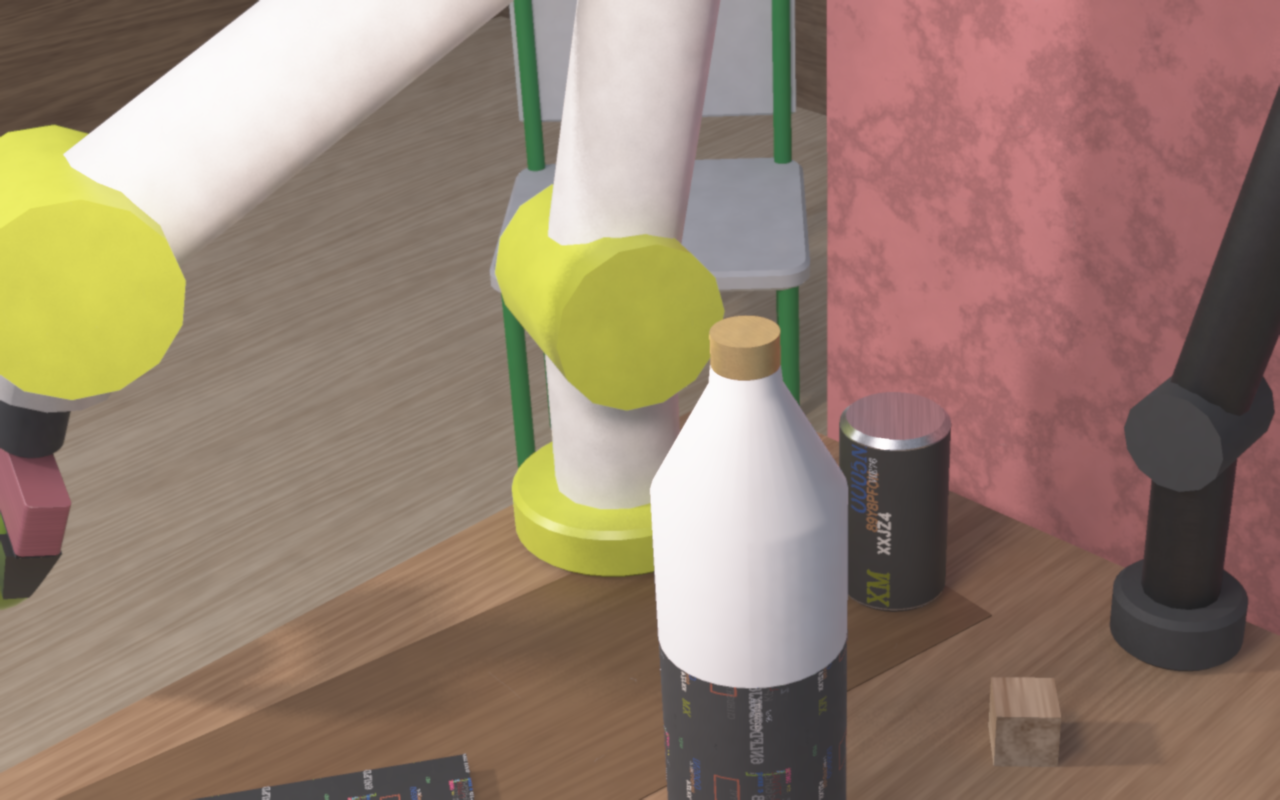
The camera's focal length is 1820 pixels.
Next: the bottle at (751, 587) or the can at (896, 499), which is closer to the camera?
=> the bottle
Along the camera's viewing axis, how much farther is the surface at (550, 475) than the block at (1024, 722)?
=> 237 mm
In this picture, how far from the camera is the surface at (179, 229)?
=> 943 mm
Is the surface at (1212, 477) more distant from the camera than 500 mm?
=> yep
What's the camera depth reading for the surface at (162, 107)?
=> 936 mm
Relative to the surface at (662, 643), how far back does the surface at (357, 183) sit?
=> 3198 mm
I need to know if the surface at (726, 767) is closer than 2000 mm to the camera.
=> yep
